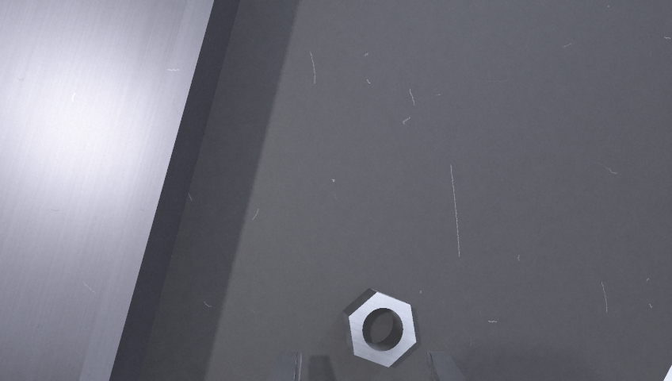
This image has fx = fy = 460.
closest to lens, the spot at pixel (628,341) or the spot at pixel (180,356): spot at pixel (180,356)
direct distance the spot at pixel (566,290)–the nut near (392,341) (centimeters): 9
sensor-to-nut near (392,341) distance (centimeters): 19
closest between the spot at pixel (240,327) and the spot at pixel (183,113): spot at pixel (183,113)
distance from camera to the spot at pixel (545,312) (centimeters): 21
camera proximity the spot at pixel (566,290) vs the spot at pixel (6,102): spot at pixel (6,102)
the spot at pixel (180,356) to the spot at pixel (545,312) straight line (centimeters): 16
point-to-point distance the spot at pixel (6,102)–the spot at pixel (628,341) (centimeters): 29
